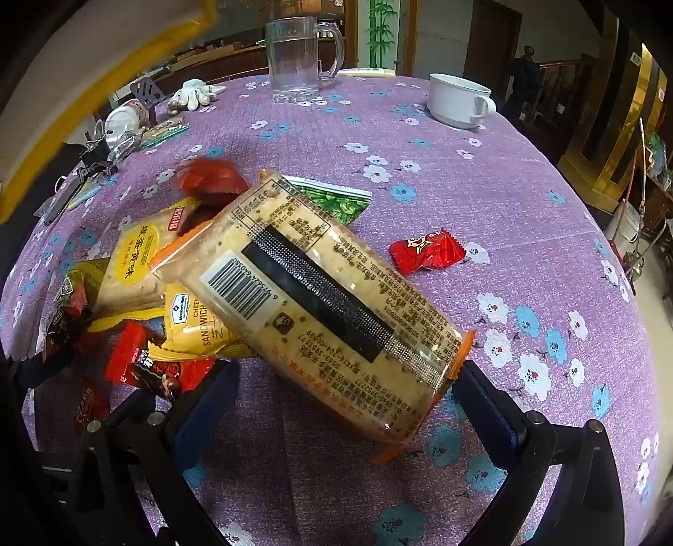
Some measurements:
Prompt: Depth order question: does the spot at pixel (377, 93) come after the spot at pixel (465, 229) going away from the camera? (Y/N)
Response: Y

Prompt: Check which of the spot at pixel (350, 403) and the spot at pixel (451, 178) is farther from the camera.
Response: the spot at pixel (451, 178)

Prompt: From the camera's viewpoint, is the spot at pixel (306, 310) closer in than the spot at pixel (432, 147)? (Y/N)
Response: Y

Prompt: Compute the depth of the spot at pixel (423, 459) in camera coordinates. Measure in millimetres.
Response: 89 mm

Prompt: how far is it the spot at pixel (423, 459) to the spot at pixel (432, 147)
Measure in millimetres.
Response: 269 mm

